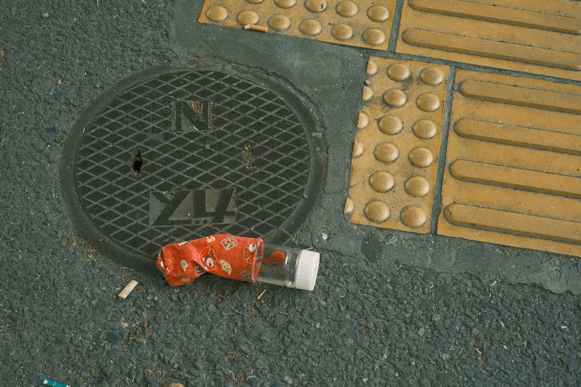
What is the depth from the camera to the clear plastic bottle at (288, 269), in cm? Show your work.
Edges: (260, 264), (317, 275)
True size across the view ≈ 25.3 cm
Size in pixels = √((317 - 260)² + (275 - 264)²) = 58 px
Focal length ≈ 460 px
Depth = focal length × true size / size in pixels = 460 × 25.3 / 58 = 200.7 cm
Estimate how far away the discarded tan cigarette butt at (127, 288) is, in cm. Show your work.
Edges: (135, 281), (120, 298)
True size across the view ≈ 10.2 cm
Size in pixels = √((135 - 120)² + (298 - 281)²) = 23 px
Depth = focal length × true size / size in pixels = 460 × 10.2 / 23 = 204.0 cm
